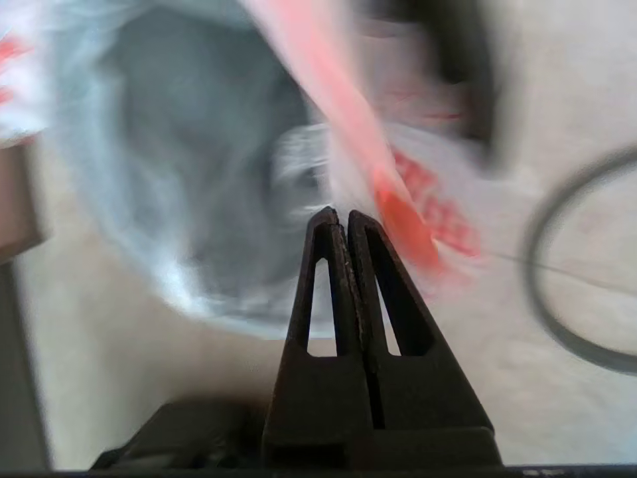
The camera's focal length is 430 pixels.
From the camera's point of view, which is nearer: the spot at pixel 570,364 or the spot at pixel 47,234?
The spot at pixel 570,364
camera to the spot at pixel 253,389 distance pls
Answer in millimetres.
681 millimetres
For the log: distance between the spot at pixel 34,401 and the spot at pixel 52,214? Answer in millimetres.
467 millimetres
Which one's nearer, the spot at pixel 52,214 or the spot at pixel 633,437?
The spot at pixel 633,437
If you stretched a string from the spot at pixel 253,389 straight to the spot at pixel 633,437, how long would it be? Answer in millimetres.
519 millimetres
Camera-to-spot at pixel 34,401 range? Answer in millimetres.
861 millimetres
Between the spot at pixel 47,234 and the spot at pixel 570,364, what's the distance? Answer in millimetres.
772 millimetres
